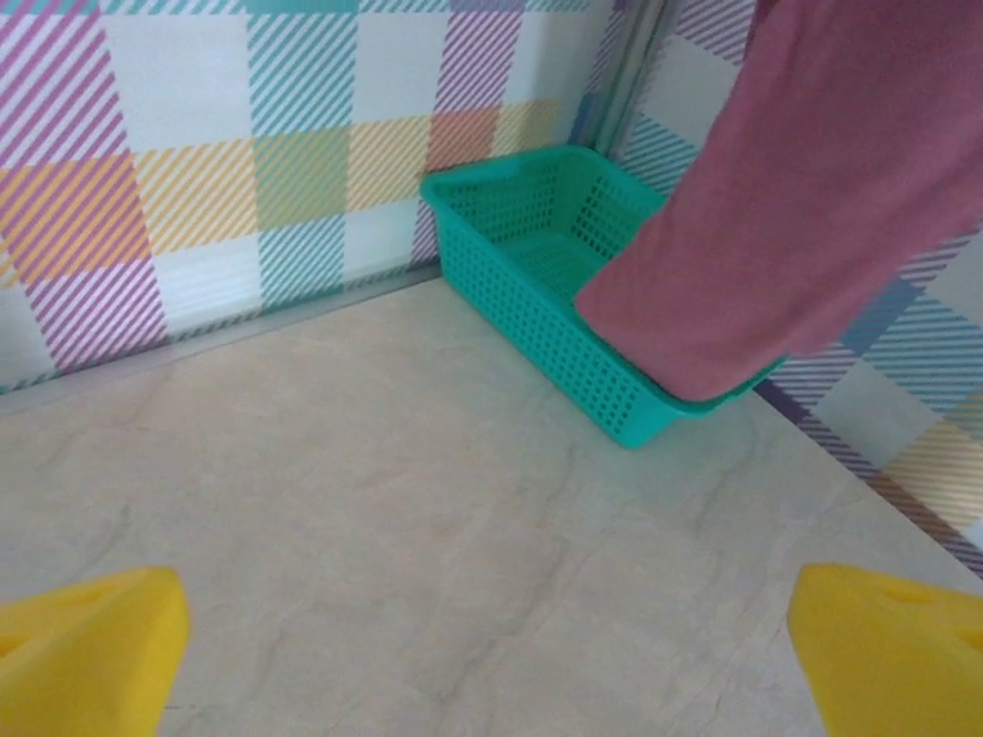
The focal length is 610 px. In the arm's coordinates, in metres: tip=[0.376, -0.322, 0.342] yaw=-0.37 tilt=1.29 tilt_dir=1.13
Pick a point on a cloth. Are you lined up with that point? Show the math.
Cloth: at (731, 277)
Spot straight below the gripper: below the picture
Error right in the picture ~ 0.190 m
Error up in the picture ~ 0.287 m
Picture right, in the arm's axes = (cos(yaw), sin(yaw)) = (cos(-0.37), sin(-0.37)) = (0.932, -0.362)
Picture up, in the arm's axes = (-sin(yaw), cos(yaw)) = (0.362, 0.932)
Move = error right * picture right + error up * picture up = 0.190 * (0.932, -0.362) + 0.287 * (0.362, 0.932) = (0.281, 0.199) m
Target = tip + move = (0.376, -0.322) + (0.281, 0.199) = (0.657, -0.123) m
Length of the move = sqrt(0.281**2 + 0.199**2) = 0.344 m
Lined up (within 0.02 m)? 0.344 >= 0.02, so no
